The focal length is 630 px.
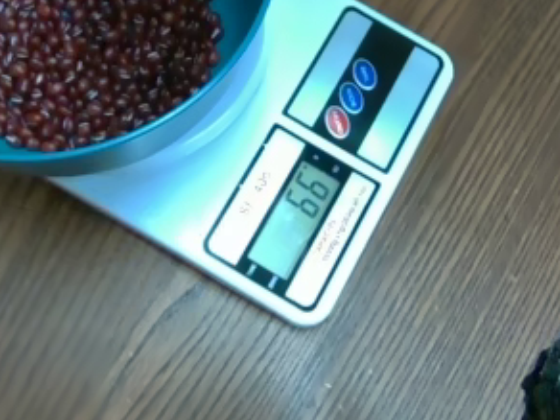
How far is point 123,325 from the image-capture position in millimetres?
279

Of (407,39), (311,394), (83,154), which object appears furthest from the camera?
(407,39)

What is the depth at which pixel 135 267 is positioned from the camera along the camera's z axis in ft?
0.94

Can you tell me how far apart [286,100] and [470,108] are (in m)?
0.10

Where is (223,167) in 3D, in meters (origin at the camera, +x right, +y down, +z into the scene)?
(-0.026, -0.019, 0.278)

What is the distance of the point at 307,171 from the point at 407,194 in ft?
0.17

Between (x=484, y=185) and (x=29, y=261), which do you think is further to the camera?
(x=484, y=185)

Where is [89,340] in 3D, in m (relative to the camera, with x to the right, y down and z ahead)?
(-0.086, 0.058, 0.276)

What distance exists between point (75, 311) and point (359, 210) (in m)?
0.14

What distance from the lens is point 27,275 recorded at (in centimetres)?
28.3

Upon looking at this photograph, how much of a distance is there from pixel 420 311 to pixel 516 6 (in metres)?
0.17

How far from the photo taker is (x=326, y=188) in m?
0.28

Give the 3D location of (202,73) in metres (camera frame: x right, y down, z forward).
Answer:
(-0.034, -0.058, 0.263)

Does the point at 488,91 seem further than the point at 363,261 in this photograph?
Yes

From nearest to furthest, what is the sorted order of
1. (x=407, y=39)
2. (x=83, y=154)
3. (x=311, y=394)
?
(x=83, y=154) → (x=311, y=394) → (x=407, y=39)

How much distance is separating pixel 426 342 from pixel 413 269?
0.108 ft

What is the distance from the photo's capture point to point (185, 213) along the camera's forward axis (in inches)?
10.73

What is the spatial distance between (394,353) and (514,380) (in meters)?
0.05

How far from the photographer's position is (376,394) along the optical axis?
0.28 m

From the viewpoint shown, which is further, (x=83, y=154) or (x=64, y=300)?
(x=64, y=300)

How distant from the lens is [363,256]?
29.3 cm

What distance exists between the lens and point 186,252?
0.27m

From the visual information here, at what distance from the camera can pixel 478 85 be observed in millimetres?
321
